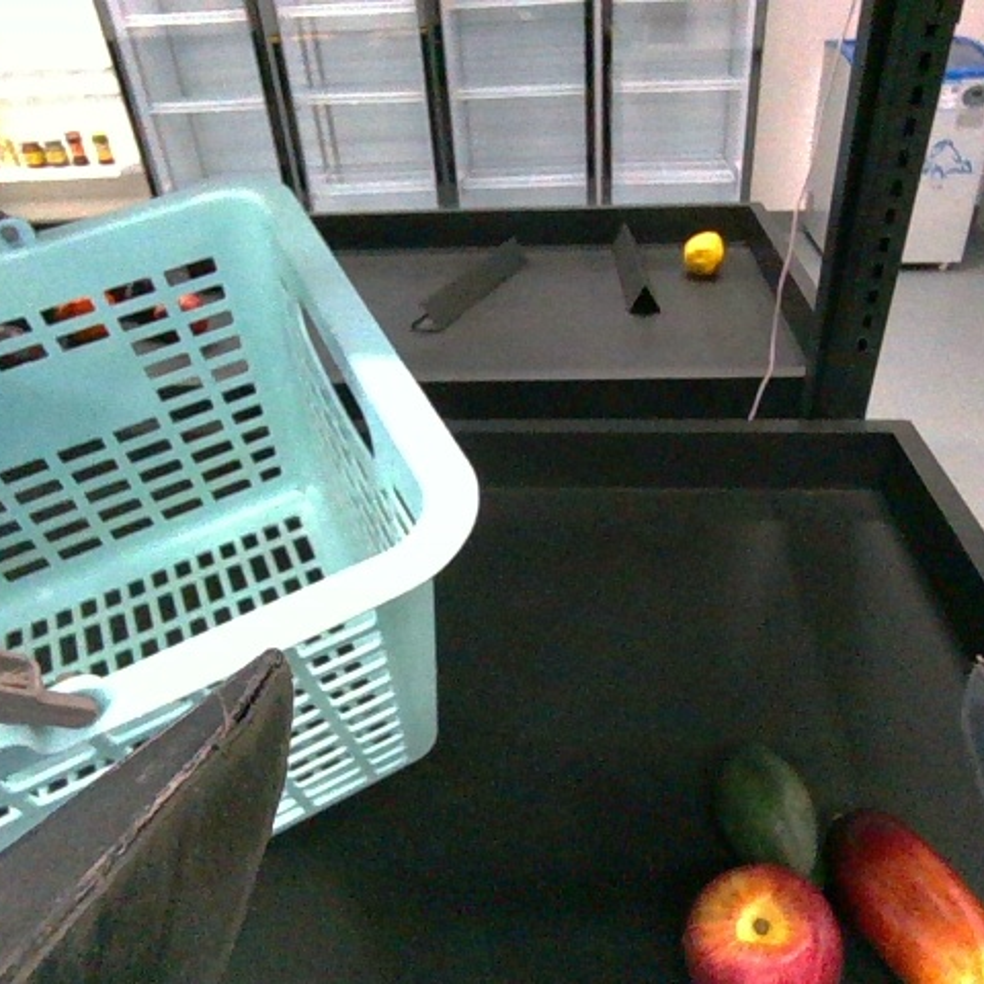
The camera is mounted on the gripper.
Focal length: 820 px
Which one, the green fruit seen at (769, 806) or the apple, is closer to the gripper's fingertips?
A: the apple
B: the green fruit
A: the apple
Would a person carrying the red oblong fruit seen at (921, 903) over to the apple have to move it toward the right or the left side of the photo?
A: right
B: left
B: left
